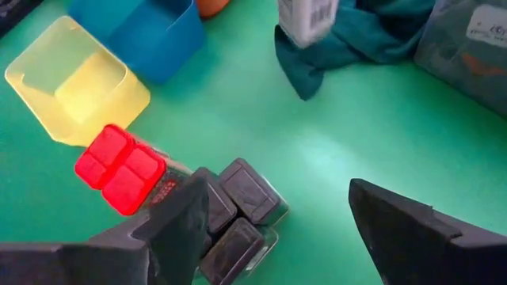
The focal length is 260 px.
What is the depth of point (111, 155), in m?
0.27
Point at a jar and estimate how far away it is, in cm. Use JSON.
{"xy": [307, 19], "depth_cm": 22.2}
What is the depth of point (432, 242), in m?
0.06
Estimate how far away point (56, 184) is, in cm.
37.8
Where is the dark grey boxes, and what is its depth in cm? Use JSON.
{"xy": [252, 192], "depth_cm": 22.7}
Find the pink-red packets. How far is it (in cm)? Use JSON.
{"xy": [119, 168], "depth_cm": 26.4}
